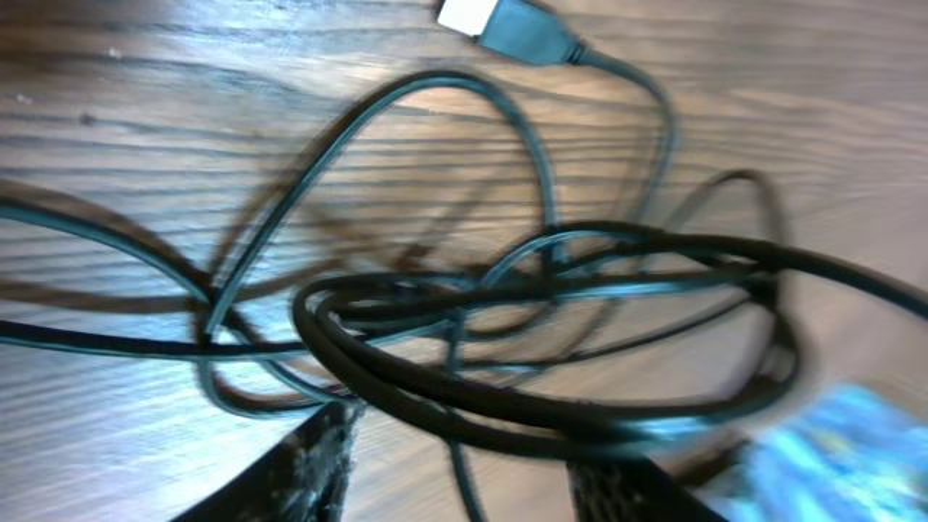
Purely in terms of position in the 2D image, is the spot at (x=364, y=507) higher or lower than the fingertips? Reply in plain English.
The spot at (x=364, y=507) is lower in the 2D image.
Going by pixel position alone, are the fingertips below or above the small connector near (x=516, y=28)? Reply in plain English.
The fingertips appear below the small connector near (x=516, y=28) in the picture.
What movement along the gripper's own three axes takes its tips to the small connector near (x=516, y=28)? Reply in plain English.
The gripper-frame move from the fingertips to the small connector near (x=516, y=28) is 1.5 centimetres to the right, 7.3 centimetres up and 7.8 centimetres forward.
